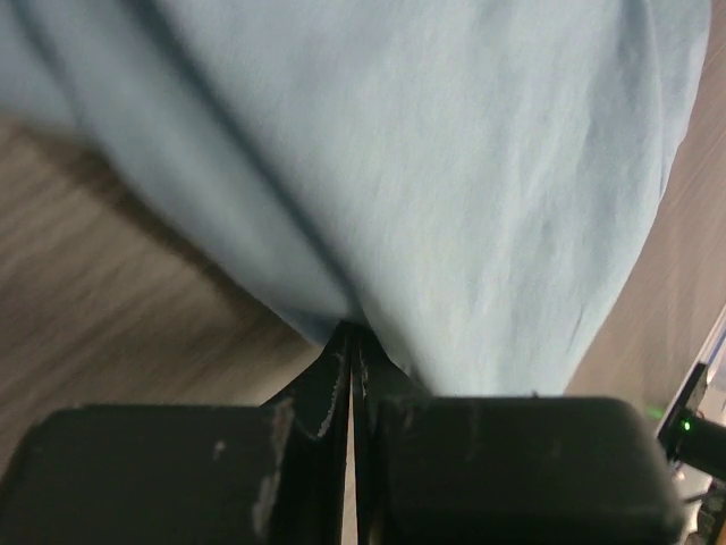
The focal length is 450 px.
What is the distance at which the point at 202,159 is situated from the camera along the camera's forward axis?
0.109 m

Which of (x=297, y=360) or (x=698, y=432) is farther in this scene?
(x=698, y=432)

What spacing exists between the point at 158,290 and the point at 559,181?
0.158m

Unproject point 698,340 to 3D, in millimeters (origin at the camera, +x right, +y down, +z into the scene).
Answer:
(422, 82, 556)

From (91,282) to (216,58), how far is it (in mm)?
60

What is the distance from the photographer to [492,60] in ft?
0.521

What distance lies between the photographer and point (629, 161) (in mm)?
203

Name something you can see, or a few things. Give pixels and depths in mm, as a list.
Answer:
- blue cloth (454, 170): 157 mm

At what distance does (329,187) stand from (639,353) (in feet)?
1.274

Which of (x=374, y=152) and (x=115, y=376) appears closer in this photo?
(x=115, y=376)

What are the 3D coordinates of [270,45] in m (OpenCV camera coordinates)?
(-0.024, -0.058, 0.112)

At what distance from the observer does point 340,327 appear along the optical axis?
0.139 meters

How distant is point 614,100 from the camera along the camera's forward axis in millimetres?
198

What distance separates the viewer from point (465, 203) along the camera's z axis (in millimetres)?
161

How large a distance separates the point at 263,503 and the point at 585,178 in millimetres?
200

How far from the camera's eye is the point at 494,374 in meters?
0.172

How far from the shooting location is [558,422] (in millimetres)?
33

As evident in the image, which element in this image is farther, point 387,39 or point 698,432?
point 698,432
